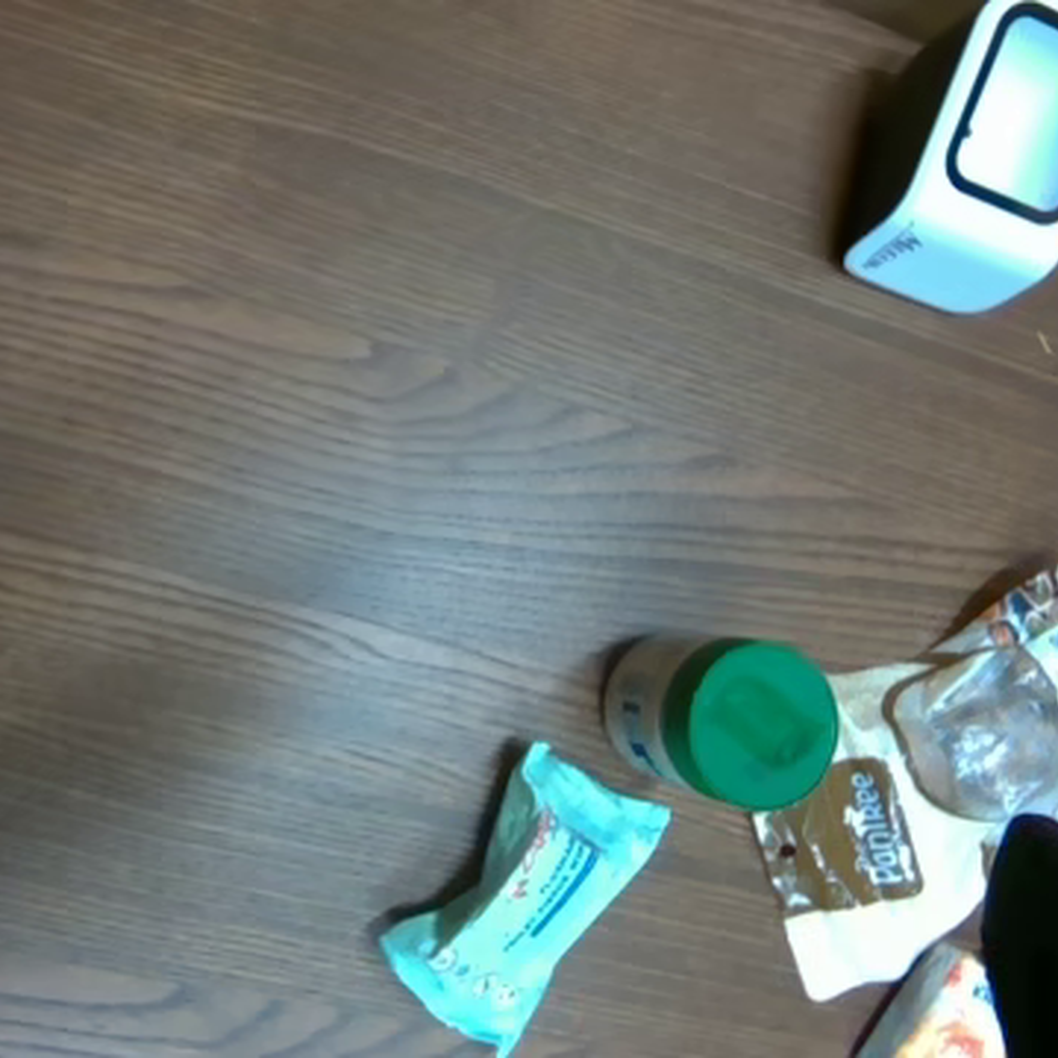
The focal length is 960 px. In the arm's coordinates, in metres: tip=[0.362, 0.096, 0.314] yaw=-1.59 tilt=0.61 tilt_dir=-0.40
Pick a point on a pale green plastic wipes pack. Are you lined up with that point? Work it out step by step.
Pale green plastic wipes pack: at (474, 953)
Where the gripper would land if lowered straight down: (255, 683)
Error right in the image ~ 0.088 m
Error up in the image ~ -0.106 m
Image right, in the arm's axes = (cos(yaw), sin(yaw)) = (cos(-1.59), sin(-1.59)) = (-0.019, -1.000)
Image up, in the arm's axes = (-sin(yaw), cos(yaw)) = (1.000, -0.019)
Move = error right * image right + error up * image up = 0.088 * (-0.019, -1.000) + (-0.106) * (1.000, -0.019) = (-0.108, -0.086) m
Target = tip + move = (0.362, 0.096) + (-0.108, -0.086) = (0.254, 0.010) m
Distance to move = sqrt((-0.108)**2 + (-0.086)**2) = 0.138 m
Lined up (within 0.02 m)? 0.138 >= 0.02, so no
